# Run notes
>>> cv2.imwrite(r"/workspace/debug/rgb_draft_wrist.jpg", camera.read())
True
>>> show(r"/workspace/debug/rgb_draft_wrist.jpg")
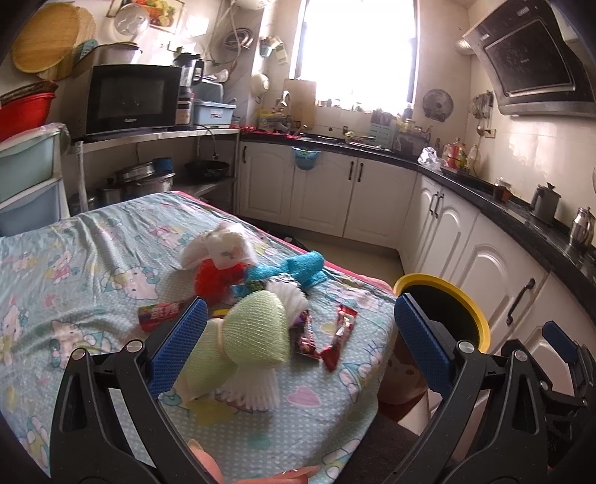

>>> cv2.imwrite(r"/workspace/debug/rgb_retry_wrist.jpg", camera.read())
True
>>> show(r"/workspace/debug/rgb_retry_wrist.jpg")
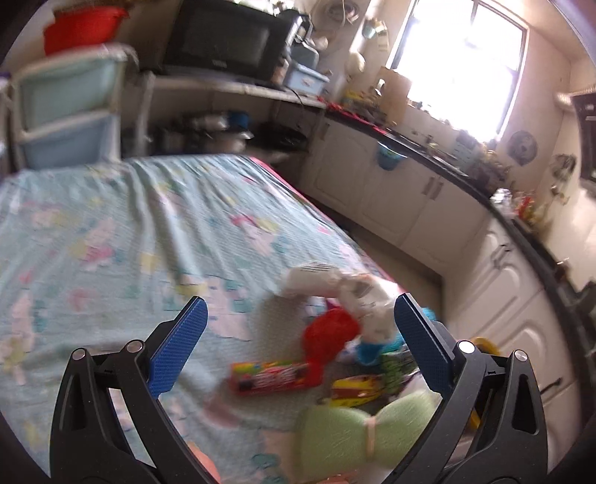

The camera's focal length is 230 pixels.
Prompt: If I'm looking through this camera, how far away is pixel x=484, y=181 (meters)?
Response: 1.32 metres

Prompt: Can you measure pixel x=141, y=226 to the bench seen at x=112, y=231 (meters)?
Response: 0.05 metres

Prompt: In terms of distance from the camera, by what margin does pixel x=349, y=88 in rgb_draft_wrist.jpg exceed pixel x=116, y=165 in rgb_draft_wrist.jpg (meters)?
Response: 0.80 metres

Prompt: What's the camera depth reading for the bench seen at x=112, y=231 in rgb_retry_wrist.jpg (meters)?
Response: 0.28 metres

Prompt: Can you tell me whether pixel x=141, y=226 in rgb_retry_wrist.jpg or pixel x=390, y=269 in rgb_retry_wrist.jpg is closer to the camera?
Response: pixel x=141, y=226 in rgb_retry_wrist.jpg

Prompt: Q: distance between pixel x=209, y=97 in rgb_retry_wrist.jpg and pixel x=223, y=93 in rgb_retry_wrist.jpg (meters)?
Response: 0.10 metres

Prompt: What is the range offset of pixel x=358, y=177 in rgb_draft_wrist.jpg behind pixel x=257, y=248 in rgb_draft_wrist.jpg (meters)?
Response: 0.98 metres

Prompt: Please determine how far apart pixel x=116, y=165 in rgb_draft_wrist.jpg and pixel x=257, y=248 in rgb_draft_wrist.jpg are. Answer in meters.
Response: 1.10 metres

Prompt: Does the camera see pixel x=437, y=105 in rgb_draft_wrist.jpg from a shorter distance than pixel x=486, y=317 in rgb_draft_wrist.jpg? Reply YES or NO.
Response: NO

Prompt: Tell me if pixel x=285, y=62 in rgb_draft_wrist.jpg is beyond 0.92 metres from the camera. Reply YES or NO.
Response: YES

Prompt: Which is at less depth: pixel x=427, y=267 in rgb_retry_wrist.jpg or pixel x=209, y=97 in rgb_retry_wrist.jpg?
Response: pixel x=209, y=97 in rgb_retry_wrist.jpg

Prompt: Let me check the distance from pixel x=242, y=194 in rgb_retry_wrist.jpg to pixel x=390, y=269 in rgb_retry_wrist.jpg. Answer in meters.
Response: 1.26 metres

